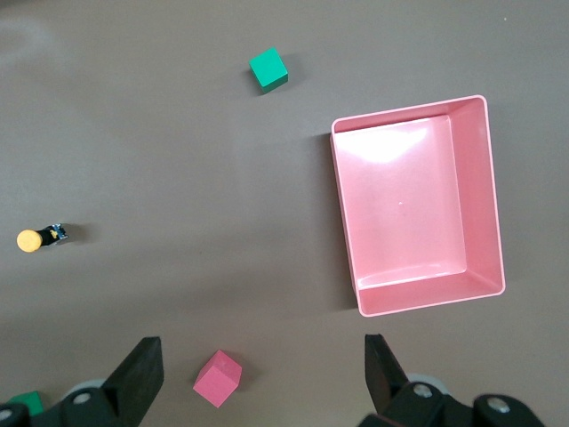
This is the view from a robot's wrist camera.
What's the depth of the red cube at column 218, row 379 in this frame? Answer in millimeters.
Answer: Approx. 618 mm
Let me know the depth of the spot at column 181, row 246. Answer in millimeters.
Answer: Approx. 650 mm
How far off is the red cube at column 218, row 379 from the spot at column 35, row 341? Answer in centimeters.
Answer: Approx. 38.0 cm
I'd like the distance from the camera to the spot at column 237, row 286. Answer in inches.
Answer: Approx. 25.9 in
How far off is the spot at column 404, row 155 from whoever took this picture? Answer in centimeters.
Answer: Approx. 62.8 cm
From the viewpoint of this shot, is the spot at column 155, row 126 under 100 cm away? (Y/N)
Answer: Y
